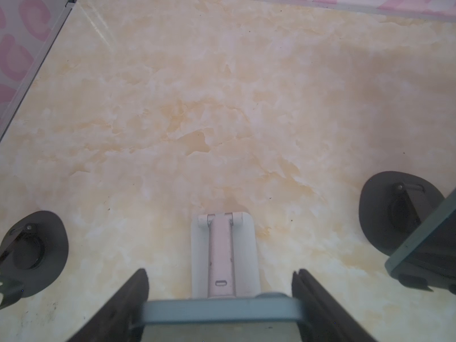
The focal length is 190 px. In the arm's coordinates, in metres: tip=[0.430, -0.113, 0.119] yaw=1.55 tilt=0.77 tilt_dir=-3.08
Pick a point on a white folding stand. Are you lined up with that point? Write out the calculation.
White folding stand: pixel (221, 252)
Spot straight below the gripper: (218, 281)
Gap right in the image ~ -0.003 m
Gap up in the image ~ 0.007 m
Image right, in the arm's axes = (cos(yaw), sin(yaw)) = (cos(1.55), sin(1.55)) = (0.021, 1.000)
Image up, in the arm's axes = (-sin(yaw), cos(yaw)) = (-1.000, 0.021)
Move = gap right * image right + gap up * image up = -0.003 * (0.021, 1.000) + 0.007 * (-1.000, 0.021) = (-0.007, -0.003) m
Target = tip + move = (0.430, -0.113) + (-0.007, -0.003) = (0.423, -0.116) m
Distance to move = sqrt((-0.007)**2 + (-0.003)**2) = 0.008 m
Lined up (within 0.02 m)? 0.008 < 0.02, so yes
